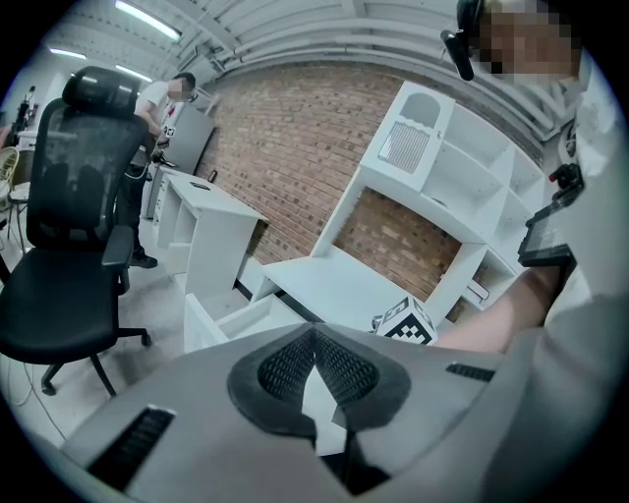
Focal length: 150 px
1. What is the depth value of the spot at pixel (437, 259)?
30.2 inches
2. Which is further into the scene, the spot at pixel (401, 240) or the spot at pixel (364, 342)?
the spot at pixel (401, 240)
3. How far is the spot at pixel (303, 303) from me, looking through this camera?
14.8 inches
